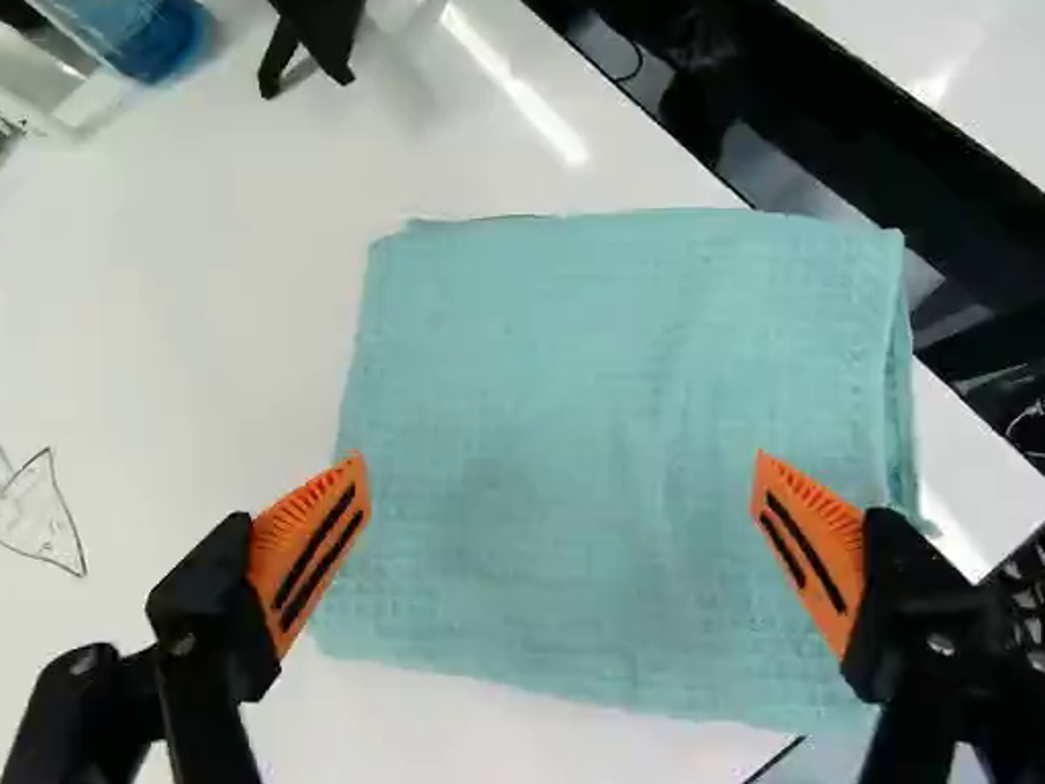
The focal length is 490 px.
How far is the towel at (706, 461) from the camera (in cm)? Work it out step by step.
Physical size: about 25.3 cm
Opposite edges: (341, 408), (916, 493)
Size in pixels = sqrt((916 - 341)^2 + (493 - 408)^2) = 581 px
Depth = focal length * physical size / size in pixels = 490 * 25.3 / 581 = 21.3 cm
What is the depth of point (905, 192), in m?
0.26
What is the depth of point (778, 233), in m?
0.20
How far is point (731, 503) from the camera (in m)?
0.19
